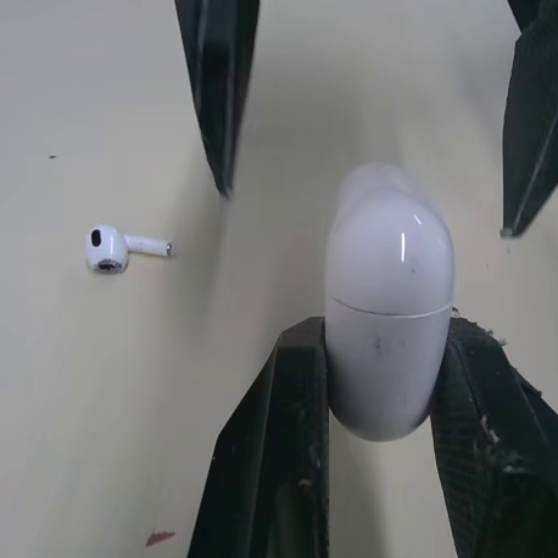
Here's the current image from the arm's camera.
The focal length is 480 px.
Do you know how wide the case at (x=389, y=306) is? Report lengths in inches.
0.8 in
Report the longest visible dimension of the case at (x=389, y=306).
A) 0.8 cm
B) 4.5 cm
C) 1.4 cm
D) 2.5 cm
B
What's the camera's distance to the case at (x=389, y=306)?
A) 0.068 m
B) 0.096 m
A
